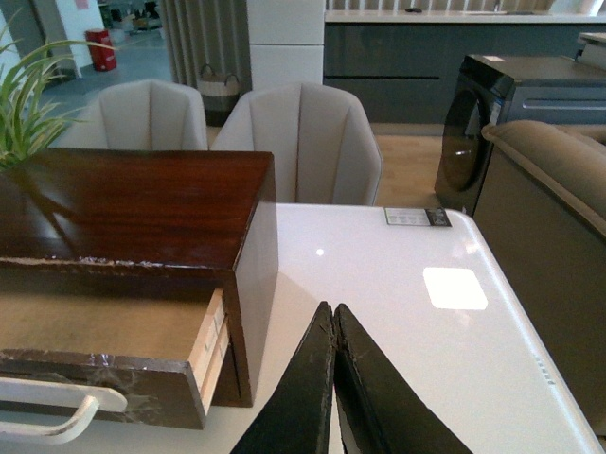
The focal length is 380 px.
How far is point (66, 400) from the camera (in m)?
0.263
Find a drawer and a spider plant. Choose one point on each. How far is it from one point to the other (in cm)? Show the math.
Drawer: at (144, 338), depth ≈ 37.0 cm
Spider plant: at (30, 127), depth ≈ 62.4 cm
Offset across the image ≈ 40.9 cm
Depth offset = 62.4 − 37.0 = 25.4 cm
Straight-line distance = √(offset across the image² + depth offset²) = √(40.9² + 25.4²) = 48.1 cm
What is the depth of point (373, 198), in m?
1.058
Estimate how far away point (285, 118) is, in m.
1.109
